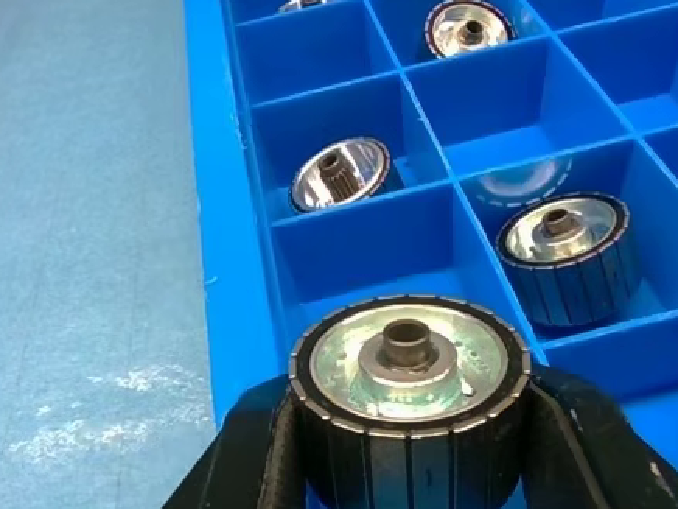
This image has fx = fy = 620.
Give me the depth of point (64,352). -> About 19.6 cm
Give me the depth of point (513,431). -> About 9.0 cm
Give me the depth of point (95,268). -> About 22.1 cm
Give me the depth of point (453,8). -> About 23.0 cm
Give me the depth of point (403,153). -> About 21.6 cm
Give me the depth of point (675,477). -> About 6.6 cm
